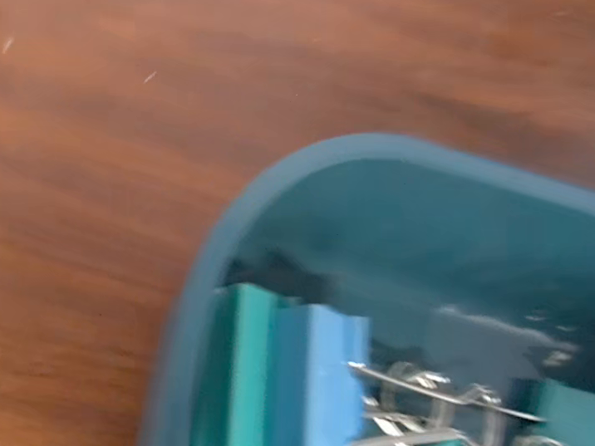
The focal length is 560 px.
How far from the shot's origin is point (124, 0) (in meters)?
0.190

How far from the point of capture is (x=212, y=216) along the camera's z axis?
0.190 meters

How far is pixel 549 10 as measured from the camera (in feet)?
0.906

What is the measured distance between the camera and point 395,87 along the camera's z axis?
0.770 feet

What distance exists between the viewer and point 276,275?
0.194 meters

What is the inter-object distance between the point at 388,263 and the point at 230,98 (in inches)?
2.92

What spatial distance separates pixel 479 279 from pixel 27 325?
0.147 meters

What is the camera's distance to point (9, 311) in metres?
0.152

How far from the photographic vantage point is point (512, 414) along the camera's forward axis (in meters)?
0.222

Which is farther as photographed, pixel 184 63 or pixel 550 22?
pixel 550 22

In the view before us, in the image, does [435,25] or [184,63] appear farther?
[435,25]

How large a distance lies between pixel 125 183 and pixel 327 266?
72 millimetres

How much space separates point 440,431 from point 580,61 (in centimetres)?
15.5

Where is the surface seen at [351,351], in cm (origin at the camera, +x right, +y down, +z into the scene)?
(1.4, 3.6, 17.9)

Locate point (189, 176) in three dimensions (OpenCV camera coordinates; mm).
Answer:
(-36, -14, 189)

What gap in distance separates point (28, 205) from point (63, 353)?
4.5cm

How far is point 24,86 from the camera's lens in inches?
6.57

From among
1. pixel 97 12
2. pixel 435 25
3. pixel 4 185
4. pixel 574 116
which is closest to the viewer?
pixel 4 185

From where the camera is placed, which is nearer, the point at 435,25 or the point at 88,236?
the point at 88,236

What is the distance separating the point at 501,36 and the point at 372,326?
125mm

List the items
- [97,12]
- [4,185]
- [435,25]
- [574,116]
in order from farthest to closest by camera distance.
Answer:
[574,116], [435,25], [97,12], [4,185]

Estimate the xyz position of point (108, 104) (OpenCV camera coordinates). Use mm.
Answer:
(-62, -37, 180)

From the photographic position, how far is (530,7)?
0.893 feet
